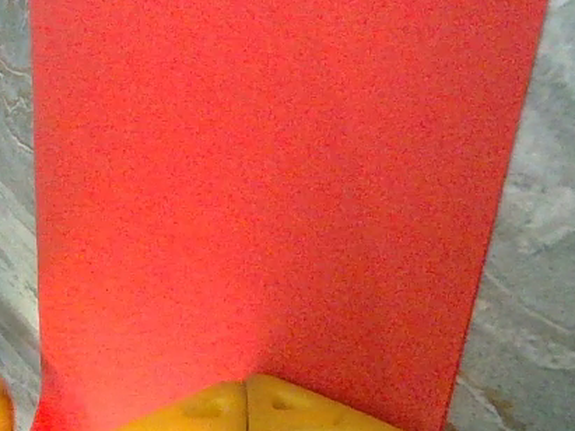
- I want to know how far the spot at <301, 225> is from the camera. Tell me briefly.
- Roughly 8.3 centimeters.
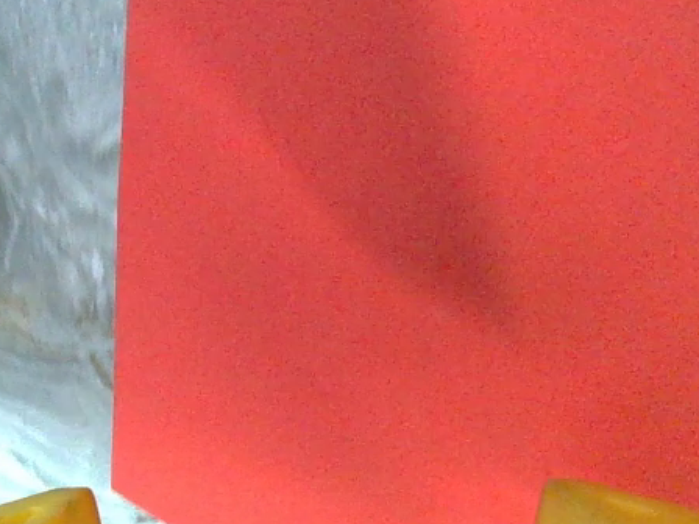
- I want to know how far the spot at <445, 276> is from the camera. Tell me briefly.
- Roughly 11.5 centimeters.
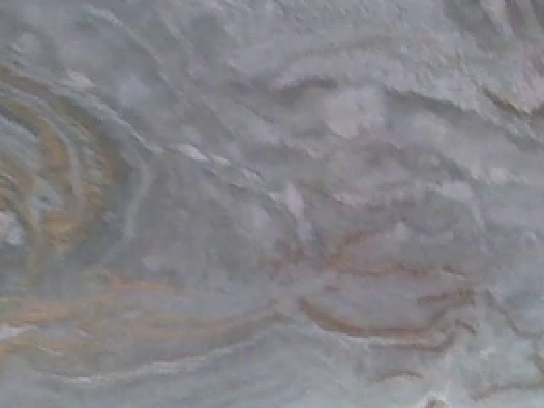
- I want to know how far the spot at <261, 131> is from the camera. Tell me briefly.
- Roughly 22.3 centimeters.
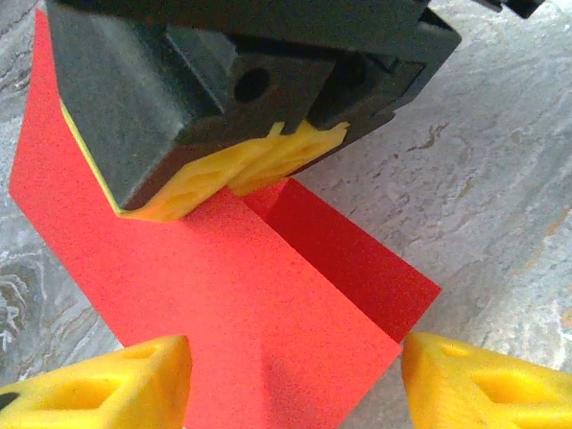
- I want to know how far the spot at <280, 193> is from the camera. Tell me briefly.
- Roughly 14.8 centimeters.
